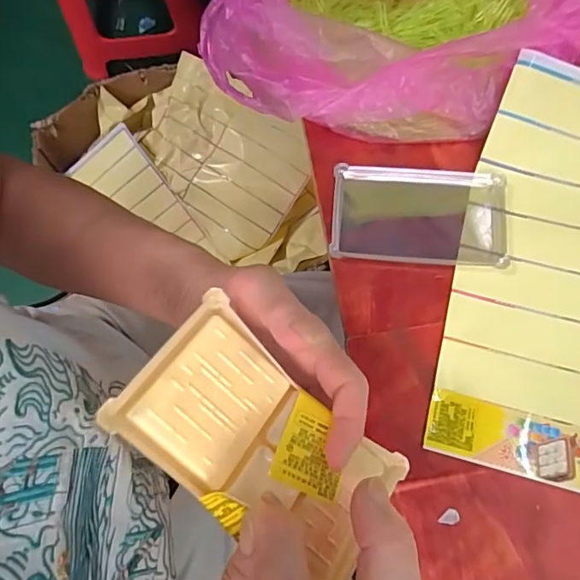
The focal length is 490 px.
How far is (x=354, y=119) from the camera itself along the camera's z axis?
41.6cm

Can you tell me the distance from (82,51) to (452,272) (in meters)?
1.207

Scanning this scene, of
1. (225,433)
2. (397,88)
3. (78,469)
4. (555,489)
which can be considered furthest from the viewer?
(397,88)

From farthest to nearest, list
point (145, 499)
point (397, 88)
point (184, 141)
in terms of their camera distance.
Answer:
point (184, 141) → point (397, 88) → point (145, 499)

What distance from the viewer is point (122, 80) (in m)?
0.932

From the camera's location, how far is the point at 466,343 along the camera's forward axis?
0.382 meters

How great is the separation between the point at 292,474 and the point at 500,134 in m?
0.334

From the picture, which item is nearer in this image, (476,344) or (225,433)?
(225,433)

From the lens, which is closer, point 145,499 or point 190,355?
point 190,355

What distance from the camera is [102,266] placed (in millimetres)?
320

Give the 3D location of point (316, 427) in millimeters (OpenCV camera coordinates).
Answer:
(13, 68, 245)

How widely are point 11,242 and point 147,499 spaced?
0.192 meters

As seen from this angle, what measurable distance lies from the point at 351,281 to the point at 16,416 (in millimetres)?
259

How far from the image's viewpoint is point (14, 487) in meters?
0.215

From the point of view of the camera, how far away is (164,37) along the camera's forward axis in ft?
3.897

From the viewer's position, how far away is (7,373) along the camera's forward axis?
213 mm

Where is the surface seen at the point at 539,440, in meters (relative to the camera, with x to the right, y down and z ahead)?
(0.181, 0.109, 0.358)

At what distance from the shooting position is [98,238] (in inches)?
12.52

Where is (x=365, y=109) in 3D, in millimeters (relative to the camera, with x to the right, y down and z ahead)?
(63, -153, 408)

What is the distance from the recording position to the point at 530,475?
0.353 metres

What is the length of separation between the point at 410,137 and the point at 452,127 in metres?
0.037

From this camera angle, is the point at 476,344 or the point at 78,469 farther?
the point at 476,344

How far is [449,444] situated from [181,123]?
73.9 cm
